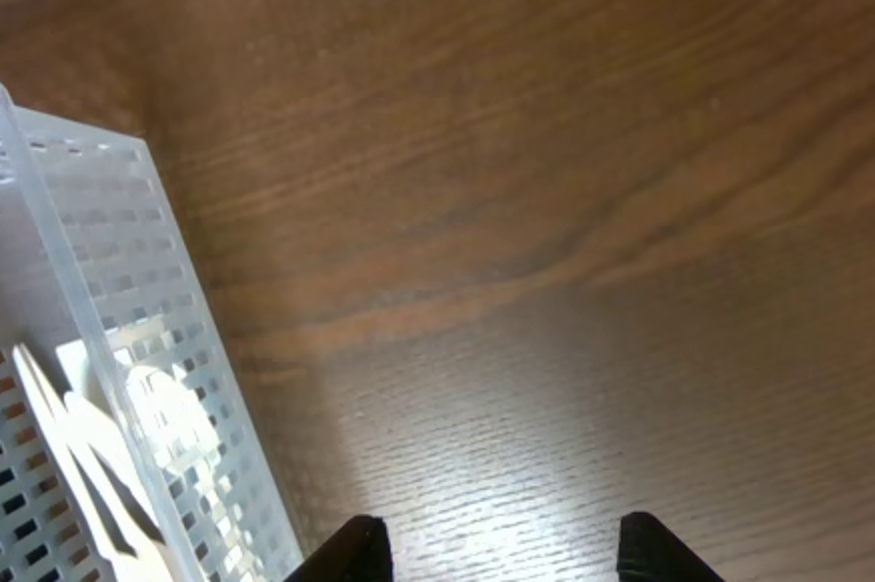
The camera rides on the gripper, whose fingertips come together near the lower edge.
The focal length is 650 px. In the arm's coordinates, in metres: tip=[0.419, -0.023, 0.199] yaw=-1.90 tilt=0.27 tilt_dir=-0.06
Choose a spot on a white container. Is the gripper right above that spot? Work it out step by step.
White container: pixel (21, 241)
Going straight down, the gripper lands at: (529, 326)
Gap right in the picture ≈ -0.247 m
Gap up in the picture ≈ 0.039 m
Picture right, in the arm's axes = (cos(yaw), sin(yaw)) = (cos(-1.90), sin(-1.90)) = (-0.323, -0.946)
Picture up, in the arm's axes = (-sin(yaw), cos(yaw)) = (0.946, -0.323)
Move = gap right * picture right + gap up * picture up = -0.247 * (-0.323, -0.946) + 0.039 * (0.946, -0.323) = (0.117, 0.221) m
Goal = tip + move = (0.419, -0.023) + (0.117, 0.221) = (0.536, 0.198) m
Length of the move = sqrt(0.117^2 + 0.221^2) = 0.250 m
Lined up (within 0.02 m)? 0.250 >= 0.02, so no
